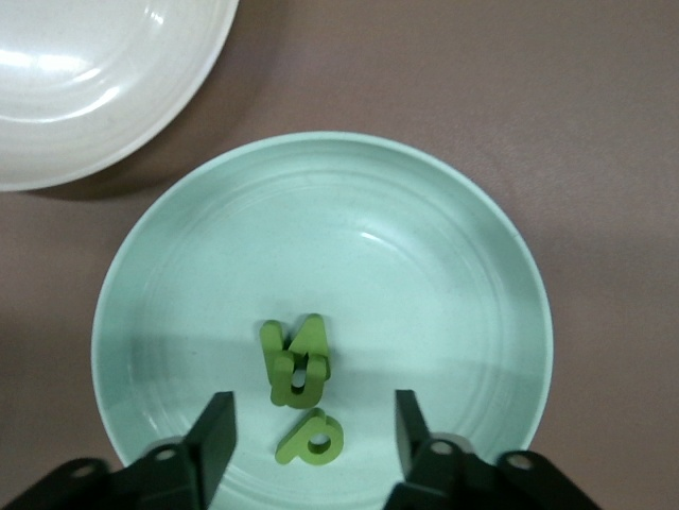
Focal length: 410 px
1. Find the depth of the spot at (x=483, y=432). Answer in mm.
198 millimetres
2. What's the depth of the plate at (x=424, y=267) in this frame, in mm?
195 millimetres
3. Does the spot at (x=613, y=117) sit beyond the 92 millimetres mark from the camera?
yes
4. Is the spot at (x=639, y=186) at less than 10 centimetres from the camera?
no
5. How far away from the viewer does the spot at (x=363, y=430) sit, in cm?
20.7 centimetres
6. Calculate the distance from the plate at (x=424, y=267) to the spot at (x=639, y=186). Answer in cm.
11.4 centimetres
